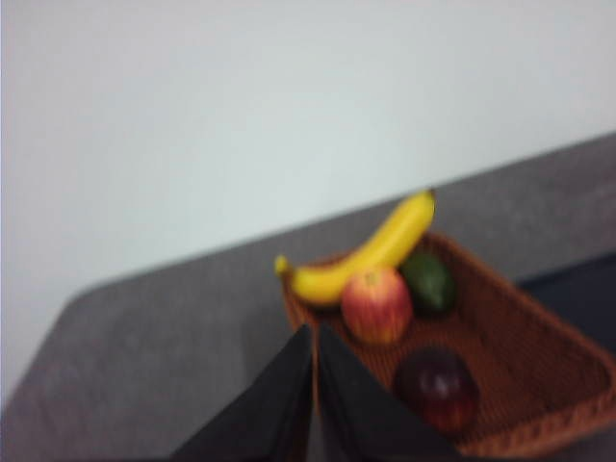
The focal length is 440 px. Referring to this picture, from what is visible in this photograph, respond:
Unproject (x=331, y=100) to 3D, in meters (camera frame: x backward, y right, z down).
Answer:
(-0.707, 0.027, -0.212)

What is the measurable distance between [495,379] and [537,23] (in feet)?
2.140

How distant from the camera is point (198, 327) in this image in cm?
54.6

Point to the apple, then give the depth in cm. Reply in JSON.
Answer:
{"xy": [377, 305], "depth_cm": 39.0}

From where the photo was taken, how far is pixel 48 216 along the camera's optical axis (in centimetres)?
66.9

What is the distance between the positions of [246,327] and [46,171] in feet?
1.286

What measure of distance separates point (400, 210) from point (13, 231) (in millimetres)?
580

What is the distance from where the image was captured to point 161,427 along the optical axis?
406 mm

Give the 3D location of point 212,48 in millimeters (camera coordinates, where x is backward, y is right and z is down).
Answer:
(-639, -150, -267)

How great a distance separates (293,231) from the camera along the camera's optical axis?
0.756 metres

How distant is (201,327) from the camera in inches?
21.45

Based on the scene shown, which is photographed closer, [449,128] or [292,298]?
[292,298]

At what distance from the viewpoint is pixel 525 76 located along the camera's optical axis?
2.541 feet

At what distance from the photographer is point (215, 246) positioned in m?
0.751

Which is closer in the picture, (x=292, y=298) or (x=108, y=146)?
(x=292, y=298)

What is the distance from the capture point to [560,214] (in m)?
0.611

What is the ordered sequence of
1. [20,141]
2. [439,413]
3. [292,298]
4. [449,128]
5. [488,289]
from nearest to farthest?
[439,413] < [488,289] < [292,298] < [20,141] < [449,128]

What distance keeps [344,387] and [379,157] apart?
70.3 cm
